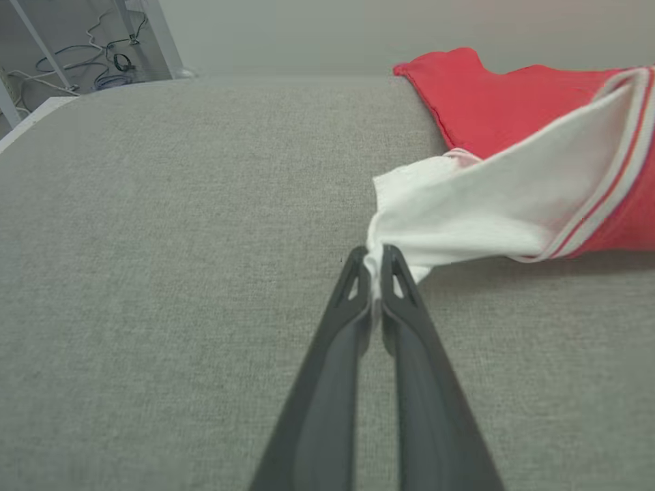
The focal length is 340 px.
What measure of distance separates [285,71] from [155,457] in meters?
0.579

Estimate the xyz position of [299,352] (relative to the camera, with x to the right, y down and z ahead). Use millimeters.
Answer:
(-12, 50, 158)

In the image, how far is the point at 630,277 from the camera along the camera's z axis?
163mm

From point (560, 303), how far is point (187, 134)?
0.928 feet

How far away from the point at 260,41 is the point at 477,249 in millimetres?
556

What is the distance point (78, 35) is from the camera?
1.429 metres

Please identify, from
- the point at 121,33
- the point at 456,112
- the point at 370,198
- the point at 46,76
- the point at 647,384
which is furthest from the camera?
the point at 121,33

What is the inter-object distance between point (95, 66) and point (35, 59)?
277 mm

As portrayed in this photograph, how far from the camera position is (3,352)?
172mm

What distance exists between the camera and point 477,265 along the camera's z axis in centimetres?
17.5

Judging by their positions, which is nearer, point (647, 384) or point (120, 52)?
point (647, 384)

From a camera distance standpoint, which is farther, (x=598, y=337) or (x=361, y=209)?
(x=361, y=209)

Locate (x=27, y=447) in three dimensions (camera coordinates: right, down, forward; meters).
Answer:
(-0.125, 0.084, 0.146)

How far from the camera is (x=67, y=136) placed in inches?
11.68

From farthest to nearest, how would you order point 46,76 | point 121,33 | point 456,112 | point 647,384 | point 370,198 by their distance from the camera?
point 121,33, point 46,76, point 456,112, point 370,198, point 647,384

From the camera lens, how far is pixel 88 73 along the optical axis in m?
1.173

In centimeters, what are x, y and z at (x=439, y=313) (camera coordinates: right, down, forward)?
(5.6, 3.4, 16.2)

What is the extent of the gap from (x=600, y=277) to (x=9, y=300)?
12.68 inches

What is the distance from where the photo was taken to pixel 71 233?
21.6 cm

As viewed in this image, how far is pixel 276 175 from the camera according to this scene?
0.756 feet

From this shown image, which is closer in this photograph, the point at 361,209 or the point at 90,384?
the point at 90,384

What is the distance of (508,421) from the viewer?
134 mm

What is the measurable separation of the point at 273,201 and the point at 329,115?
0.351 feet
